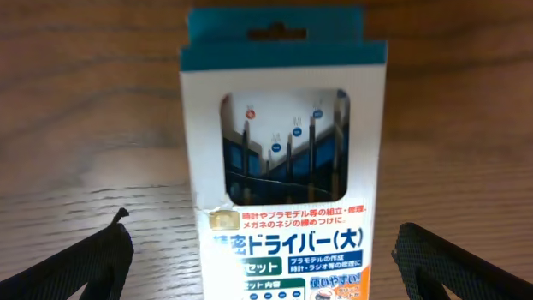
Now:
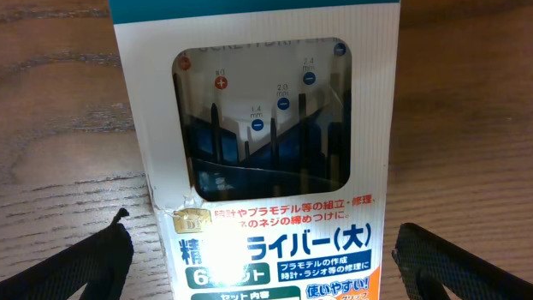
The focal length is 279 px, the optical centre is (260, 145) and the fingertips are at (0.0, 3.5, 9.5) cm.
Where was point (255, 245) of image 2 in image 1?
[271, 242]
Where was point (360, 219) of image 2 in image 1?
[354, 224]
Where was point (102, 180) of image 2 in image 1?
[147, 186]
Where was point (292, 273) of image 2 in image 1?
[299, 266]
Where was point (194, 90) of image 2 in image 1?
[229, 119]
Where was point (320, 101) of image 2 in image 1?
[326, 131]
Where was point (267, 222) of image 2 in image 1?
[282, 224]
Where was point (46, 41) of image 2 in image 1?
[118, 78]
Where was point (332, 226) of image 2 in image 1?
[332, 229]
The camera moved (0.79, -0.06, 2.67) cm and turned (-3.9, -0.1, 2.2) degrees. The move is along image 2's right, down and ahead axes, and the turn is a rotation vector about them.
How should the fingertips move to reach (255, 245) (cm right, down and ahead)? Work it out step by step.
In image 1: (271, 242)
Lens distortion: small
With the camera's turn undone = (271, 242) rotated by (3.9, 0.1, -2.2) degrees = (275, 221)
Disparity in y = 221 - 245 = -24 px
Pixels from centre = 221 - 145 = 76 px
Depth = (focal length * move down - pixels from centre * move ahead) / disparity = (279 * (-0.06) - 76 * 2.67) / (-24) = (-16.74 - 202.92) / (-24) = -219.66 / (-24) = 9.2 cm
Right of the camera = (x - centre x) * depth / focal length = (255 - 260) * 9.2 / 279 = -0.2 cm
Down from the camera = (y - centre y) * depth / focal length = (245 - 145) * 9.2 / 279 = 3.3 cm
Offset = (right, down, depth) - fingertips = (-0.2, 3.3, 9.2) - (0.0, 3.5, 9.5) = (-0.2, -0.2, -0.3) cm
Is that point where the fingertips would close? yes
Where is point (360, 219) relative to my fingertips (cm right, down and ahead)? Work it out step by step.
In image 1: (354, 224)
Lens distortion: small
With the camera's turn undone = (354, 224) rotated by (3.9, 0.1, -2.2) degrees = (356, 200)
Disparity in y = 200 - 219 = -19 px
Pixels from centre = 200 - 145 = 55 px
Depth = (focal length * move down - pixels from centre * move ahead) / disparity = (279 * (-0.06) - 55 * 2.67) / (-19) = (-16.74 - 146.85) / (-19) = -163.59 / (-19) = 8.6 cm
Right of the camera = (x - centre x) * depth / focal length = (360 - 260) * 8.6 / 279 = 3.1 cm
Down from the camera = (y - centre y) * depth / focal length = (219 - 145) * 8.6 / 279 = 2.3 cm
Offset = (right, down, depth) - fingertips = (3.1, 2.3, 8.6) - (0.0, 3.5, 9.5) = (3.1, -1.2, -0.9) cm
Is that point where the fingertips would close? maybe
